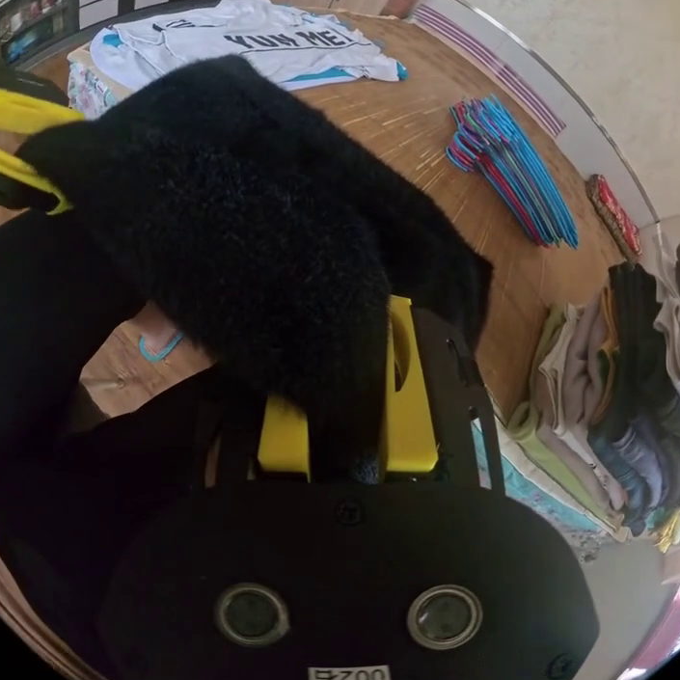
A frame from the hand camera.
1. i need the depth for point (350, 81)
40.1cm
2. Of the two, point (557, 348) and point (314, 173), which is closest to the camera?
Point (314, 173)
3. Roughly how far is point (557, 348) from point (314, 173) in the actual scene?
45.2cm
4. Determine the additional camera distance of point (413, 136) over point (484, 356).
7.1cm
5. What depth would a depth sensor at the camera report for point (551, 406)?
31.7cm
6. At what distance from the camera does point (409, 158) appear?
39.0cm
